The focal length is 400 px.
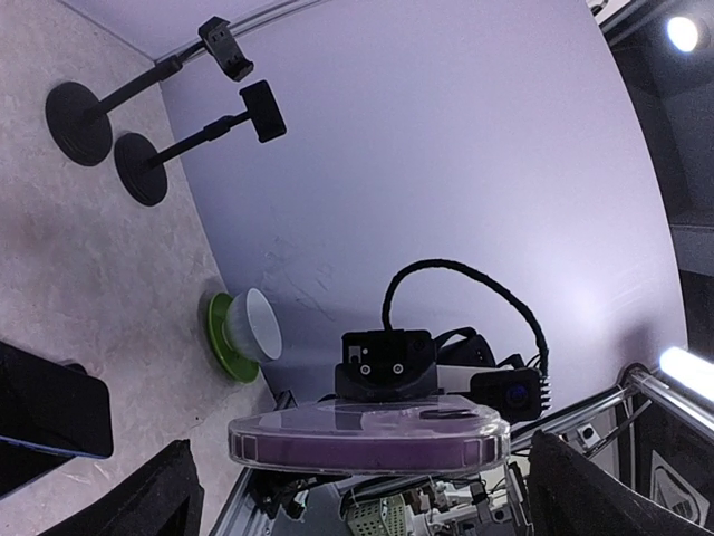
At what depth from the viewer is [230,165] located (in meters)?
0.726

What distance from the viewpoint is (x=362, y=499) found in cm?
78.2

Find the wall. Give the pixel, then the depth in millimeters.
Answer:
[469, 168], 711 millimeters

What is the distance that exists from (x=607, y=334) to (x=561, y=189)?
1.095ft

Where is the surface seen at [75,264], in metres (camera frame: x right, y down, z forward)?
(-0.278, -0.004, 0.319)

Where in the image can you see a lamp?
(683, 31)

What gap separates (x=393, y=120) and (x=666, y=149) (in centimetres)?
280.6

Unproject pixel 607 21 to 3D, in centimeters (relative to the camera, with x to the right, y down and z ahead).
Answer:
(163.7, -162.1, 186.9)

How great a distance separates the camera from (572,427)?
0.751 meters

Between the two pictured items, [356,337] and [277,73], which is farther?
[277,73]

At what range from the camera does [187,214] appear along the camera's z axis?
24.38 inches

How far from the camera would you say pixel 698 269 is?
2.118 metres

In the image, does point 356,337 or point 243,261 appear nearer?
point 356,337

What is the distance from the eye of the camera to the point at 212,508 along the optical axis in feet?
1.234

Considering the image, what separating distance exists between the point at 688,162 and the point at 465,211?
2.749 meters

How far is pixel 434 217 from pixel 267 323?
1.174 ft

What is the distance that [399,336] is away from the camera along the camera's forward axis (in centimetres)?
25.6

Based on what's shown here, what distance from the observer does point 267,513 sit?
0.472 m
